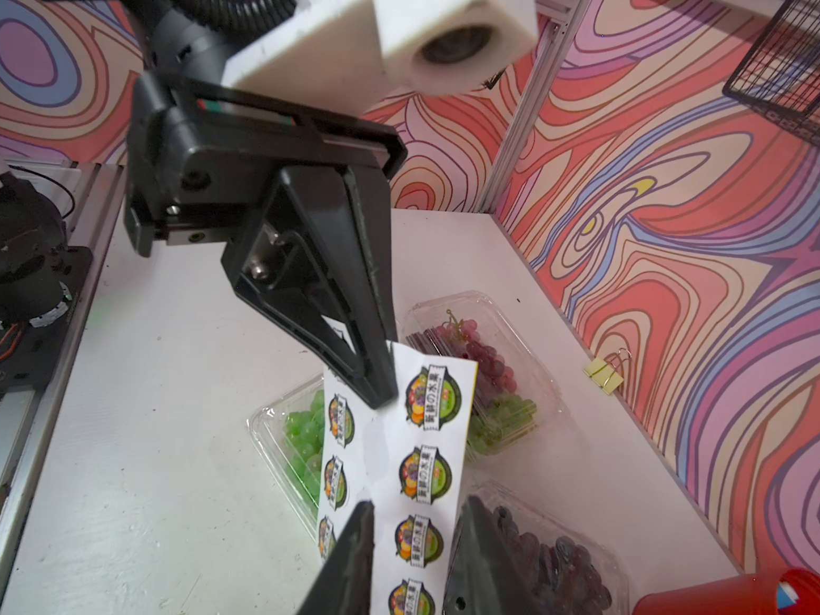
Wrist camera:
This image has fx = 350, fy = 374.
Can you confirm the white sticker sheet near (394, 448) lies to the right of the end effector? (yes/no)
no

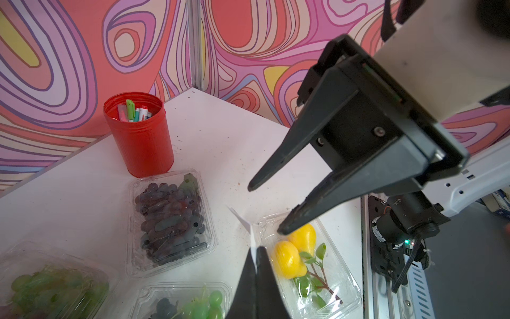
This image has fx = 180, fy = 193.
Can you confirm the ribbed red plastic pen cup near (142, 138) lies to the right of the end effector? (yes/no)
no

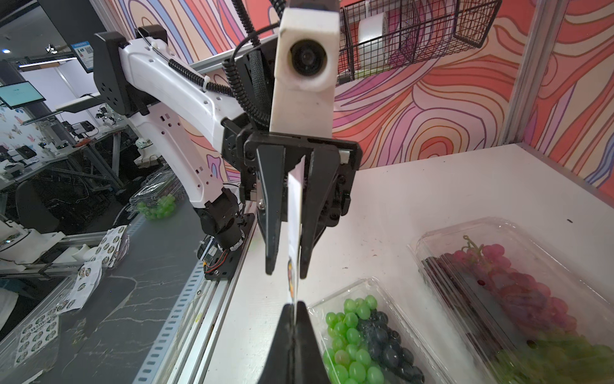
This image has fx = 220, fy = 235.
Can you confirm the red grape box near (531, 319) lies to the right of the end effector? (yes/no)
yes

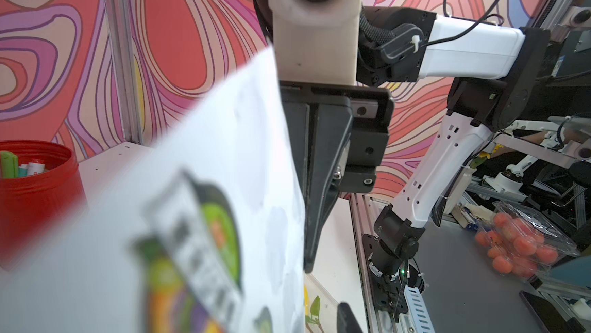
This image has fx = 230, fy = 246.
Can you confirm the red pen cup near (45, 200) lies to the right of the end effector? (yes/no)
no

